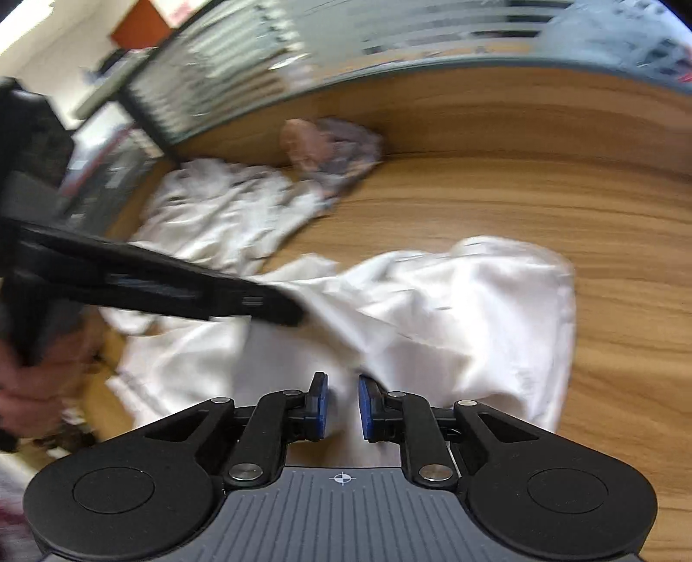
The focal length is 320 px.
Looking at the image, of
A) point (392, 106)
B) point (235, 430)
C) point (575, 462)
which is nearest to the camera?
point (575, 462)

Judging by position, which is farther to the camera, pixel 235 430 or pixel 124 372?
pixel 124 372

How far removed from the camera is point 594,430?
18.7 cm

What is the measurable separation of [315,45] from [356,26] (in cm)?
7.0

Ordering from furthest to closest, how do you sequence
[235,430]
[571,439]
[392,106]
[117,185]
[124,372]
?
[117,185], [124,372], [392,106], [571,439], [235,430]

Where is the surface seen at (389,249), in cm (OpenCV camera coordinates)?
(5.0, -5.9, 37.2)

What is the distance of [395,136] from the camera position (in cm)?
43.7

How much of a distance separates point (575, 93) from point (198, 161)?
722 millimetres

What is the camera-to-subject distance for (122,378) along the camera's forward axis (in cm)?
46.1

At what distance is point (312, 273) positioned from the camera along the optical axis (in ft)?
1.109

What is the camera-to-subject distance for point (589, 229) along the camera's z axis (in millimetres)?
271

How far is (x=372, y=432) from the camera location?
8.6cm

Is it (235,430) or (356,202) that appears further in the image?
(356,202)

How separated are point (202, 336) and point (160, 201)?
0.436m

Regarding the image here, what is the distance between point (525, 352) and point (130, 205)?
768mm

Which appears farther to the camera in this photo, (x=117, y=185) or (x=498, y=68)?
(x=117, y=185)

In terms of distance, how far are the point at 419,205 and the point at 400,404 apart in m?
0.341

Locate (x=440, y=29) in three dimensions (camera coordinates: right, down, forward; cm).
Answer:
(11.0, -31.5, 26.6)

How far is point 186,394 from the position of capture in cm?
34.1

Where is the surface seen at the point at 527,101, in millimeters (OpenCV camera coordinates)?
(223, -244, 296)

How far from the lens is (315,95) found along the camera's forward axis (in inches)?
16.34

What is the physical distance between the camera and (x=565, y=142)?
31.5 centimetres

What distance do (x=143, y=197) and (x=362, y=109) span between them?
527 mm
